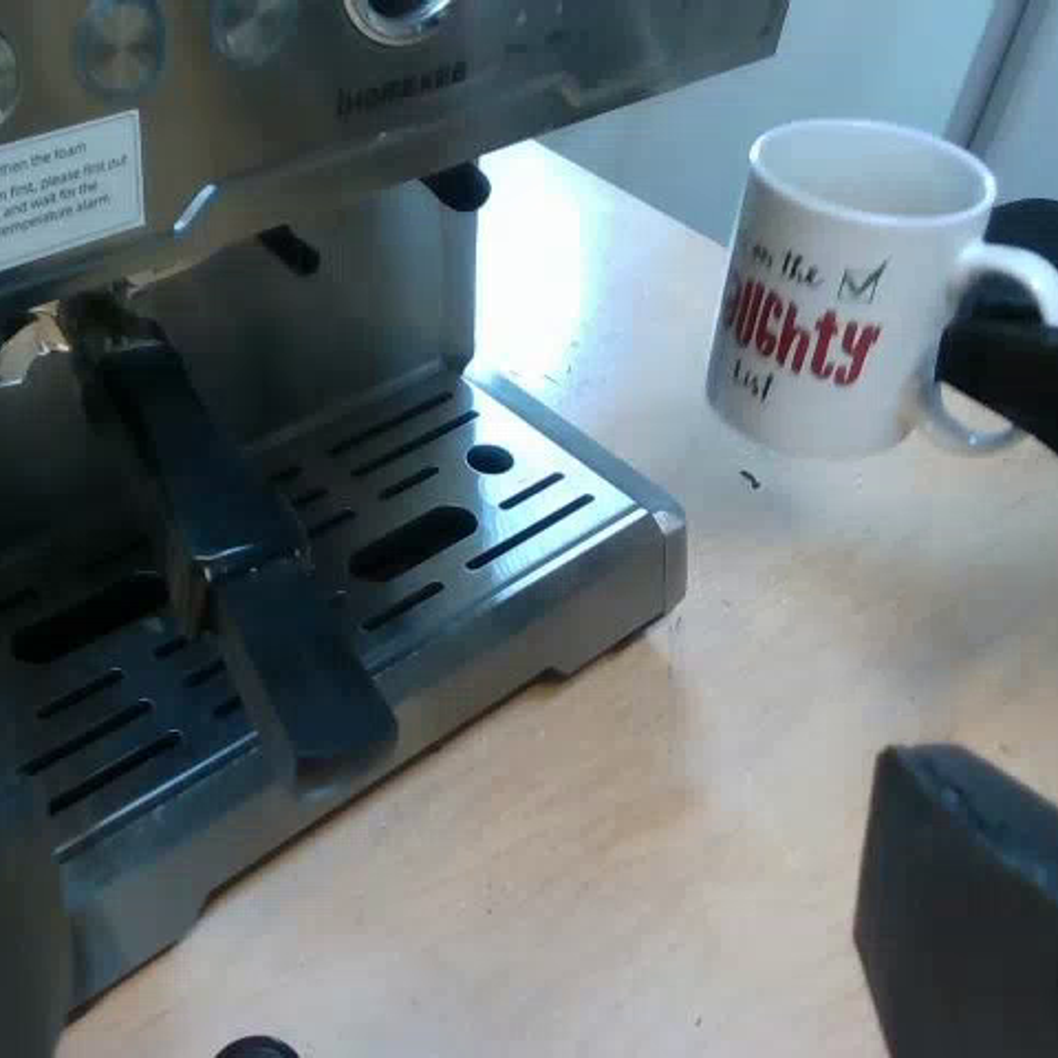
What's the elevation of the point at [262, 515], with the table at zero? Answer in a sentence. It's 0.196 m up.
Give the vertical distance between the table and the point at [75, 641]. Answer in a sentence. It's 0.052 m up.
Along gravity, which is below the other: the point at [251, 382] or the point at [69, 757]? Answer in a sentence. The point at [69, 757] is lower.
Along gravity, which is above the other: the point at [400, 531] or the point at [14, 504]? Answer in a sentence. The point at [14, 504] is higher.
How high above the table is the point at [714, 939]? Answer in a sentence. It's 0.000 m up.
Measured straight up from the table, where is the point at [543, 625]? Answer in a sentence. Its height is 0.043 m.
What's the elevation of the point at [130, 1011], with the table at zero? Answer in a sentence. Its height is 0.000 m.
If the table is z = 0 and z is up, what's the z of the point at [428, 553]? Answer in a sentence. Its height is 0.054 m.
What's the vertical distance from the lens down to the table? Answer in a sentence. It's 0.374 m up.
